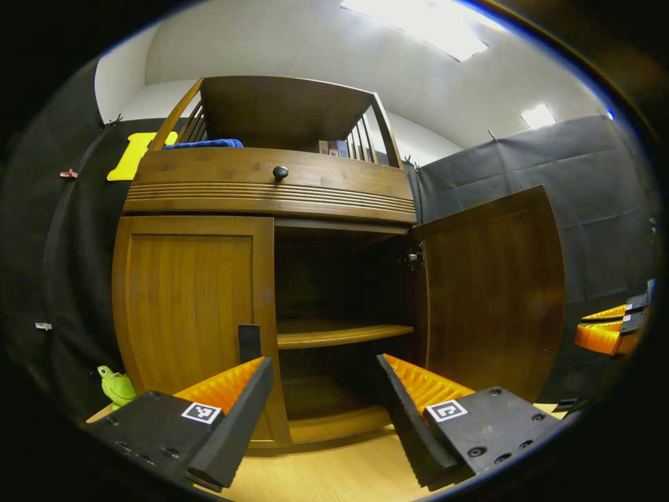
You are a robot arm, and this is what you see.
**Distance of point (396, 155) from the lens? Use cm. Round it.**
49

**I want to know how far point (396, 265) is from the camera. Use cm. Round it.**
48

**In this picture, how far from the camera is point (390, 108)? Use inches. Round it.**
75

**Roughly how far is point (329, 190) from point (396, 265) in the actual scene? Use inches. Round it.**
9

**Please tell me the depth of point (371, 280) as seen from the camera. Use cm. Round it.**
60

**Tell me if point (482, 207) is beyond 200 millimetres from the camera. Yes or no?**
yes

